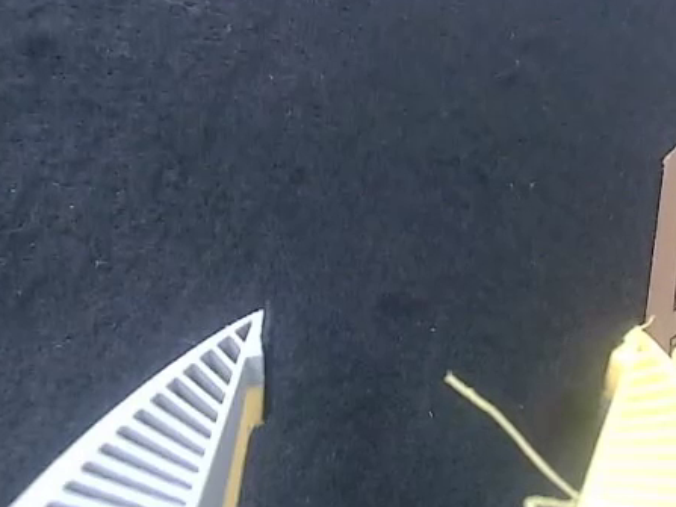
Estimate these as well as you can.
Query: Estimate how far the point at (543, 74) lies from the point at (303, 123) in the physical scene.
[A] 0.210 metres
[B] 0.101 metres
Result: B
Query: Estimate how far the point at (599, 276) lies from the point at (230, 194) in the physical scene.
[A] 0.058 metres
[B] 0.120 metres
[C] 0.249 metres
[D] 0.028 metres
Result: B
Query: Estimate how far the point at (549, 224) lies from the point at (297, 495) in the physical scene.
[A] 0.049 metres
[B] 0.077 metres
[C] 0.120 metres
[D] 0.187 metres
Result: C
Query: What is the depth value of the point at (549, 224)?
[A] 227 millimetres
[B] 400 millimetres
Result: A
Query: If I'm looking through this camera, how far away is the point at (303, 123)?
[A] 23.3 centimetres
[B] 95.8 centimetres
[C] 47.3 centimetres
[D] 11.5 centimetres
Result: A
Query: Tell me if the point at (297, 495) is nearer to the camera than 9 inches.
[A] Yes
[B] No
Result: A
